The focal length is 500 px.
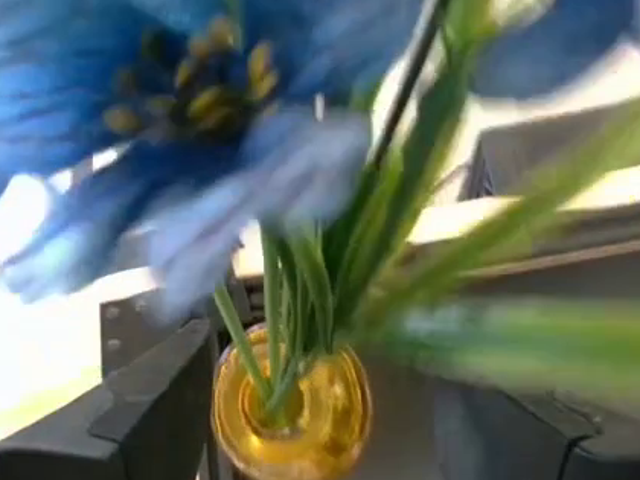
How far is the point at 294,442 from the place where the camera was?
7.63 inches

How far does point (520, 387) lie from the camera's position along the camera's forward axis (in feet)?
0.249

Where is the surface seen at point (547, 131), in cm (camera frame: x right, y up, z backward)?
(14.1, 6.7, -32.6)

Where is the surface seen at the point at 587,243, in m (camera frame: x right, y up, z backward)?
(0.142, -0.002, -0.280)

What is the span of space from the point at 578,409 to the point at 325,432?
0.139m

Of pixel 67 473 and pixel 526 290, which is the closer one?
pixel 67 473

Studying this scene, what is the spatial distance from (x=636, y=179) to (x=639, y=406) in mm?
121

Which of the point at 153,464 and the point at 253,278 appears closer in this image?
the point at 153,464

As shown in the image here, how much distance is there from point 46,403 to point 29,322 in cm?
6.1

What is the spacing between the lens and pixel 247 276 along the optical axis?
296 mm

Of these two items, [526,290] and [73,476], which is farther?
[526,290]

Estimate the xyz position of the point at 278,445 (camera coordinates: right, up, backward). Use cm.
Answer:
(-1.7, -8.2, -19.4)

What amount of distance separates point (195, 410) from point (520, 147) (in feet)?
0.969

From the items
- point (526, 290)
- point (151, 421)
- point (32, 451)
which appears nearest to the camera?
point (32, 451)

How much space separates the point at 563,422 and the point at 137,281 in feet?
0.992

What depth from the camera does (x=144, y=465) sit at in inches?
2.30

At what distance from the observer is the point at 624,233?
0.912ft

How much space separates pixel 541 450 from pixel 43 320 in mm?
345

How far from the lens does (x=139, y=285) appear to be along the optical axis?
1.058ft

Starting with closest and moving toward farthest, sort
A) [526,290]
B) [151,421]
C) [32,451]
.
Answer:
1. [32,451]
2. [151,421]
3. [526,290]

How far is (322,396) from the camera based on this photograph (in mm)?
197

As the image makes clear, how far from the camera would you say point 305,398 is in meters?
0.197

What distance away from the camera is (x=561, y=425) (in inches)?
2.53
